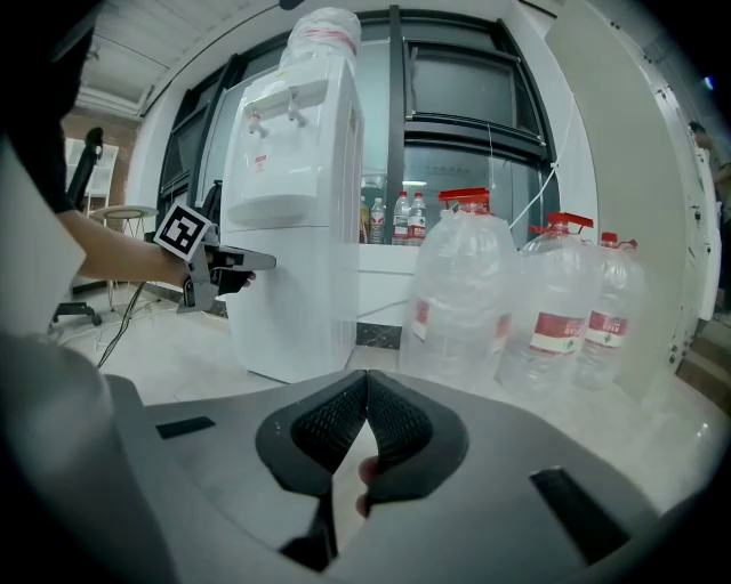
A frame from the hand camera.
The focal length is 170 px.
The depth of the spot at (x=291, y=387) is three inches.
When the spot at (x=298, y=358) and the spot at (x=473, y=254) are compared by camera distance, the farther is the spot at (x=298, y=358).
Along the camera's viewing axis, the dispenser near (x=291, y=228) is twelve inches out.
